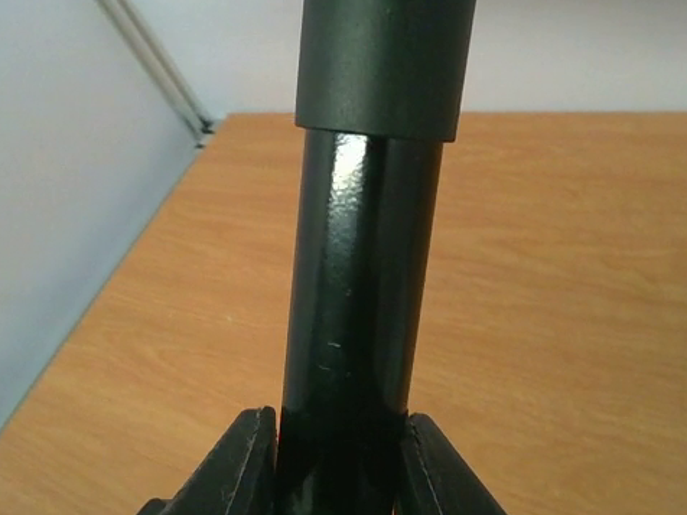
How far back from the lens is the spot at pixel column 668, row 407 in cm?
That's 38.3 cm.
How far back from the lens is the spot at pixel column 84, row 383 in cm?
That's 58.7 cm.
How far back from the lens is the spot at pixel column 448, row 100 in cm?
That's 7.4 cm.
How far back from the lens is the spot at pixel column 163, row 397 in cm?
That's 53.8 cm.
